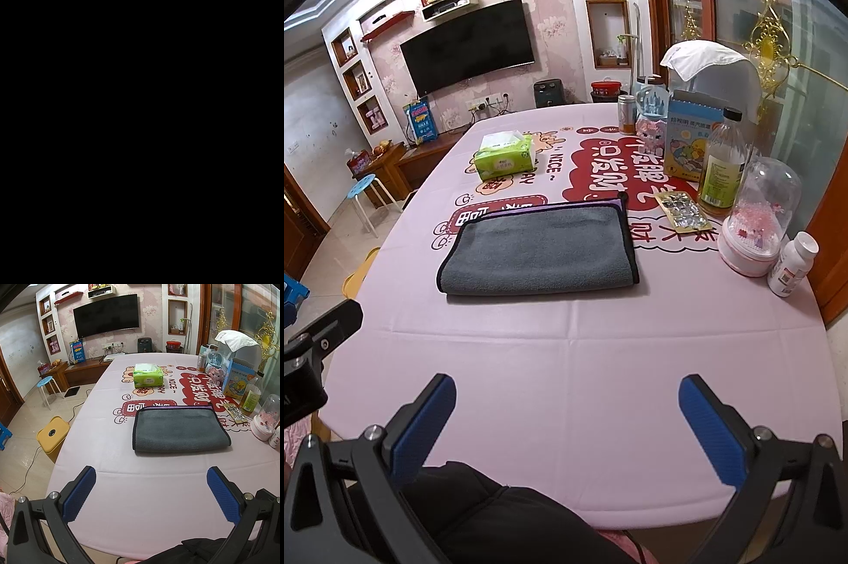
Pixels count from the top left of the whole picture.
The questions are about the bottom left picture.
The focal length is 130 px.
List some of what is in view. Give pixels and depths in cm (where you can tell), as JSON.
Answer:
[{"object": "blue box", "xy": [238, 380], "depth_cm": 45.0}, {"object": "grey towel", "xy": [179, 429], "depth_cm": 40.4}, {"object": "glass dome", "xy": [267, 417]}, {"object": "oil bottle", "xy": [250, 396], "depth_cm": 37.5}, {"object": "pink table", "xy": [150, 488], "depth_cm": 30.2}, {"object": "white pill bottle", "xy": [277, 434]}]

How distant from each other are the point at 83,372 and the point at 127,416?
2.034 metres

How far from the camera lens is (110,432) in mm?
438

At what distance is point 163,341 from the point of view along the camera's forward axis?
1851 mm

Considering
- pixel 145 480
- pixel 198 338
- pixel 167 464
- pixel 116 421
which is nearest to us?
pixel 145 480

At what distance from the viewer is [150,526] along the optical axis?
23.6 centimetres

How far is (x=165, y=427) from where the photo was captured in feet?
1.365

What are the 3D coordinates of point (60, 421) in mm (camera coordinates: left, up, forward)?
(659, 31, 960)

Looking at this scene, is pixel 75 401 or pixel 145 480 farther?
pixel 75 401

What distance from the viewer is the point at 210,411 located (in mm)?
444

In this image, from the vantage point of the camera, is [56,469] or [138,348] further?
[138,348]

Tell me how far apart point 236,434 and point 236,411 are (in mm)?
127

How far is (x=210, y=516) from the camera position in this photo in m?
0.228

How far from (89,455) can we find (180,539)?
13.66 inches

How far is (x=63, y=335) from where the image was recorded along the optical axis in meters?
1.801

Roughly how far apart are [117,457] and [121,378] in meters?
0.476

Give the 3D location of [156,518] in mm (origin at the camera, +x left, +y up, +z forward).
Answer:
(-34, -217, 249)

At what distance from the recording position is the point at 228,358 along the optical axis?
57.0 centimetres
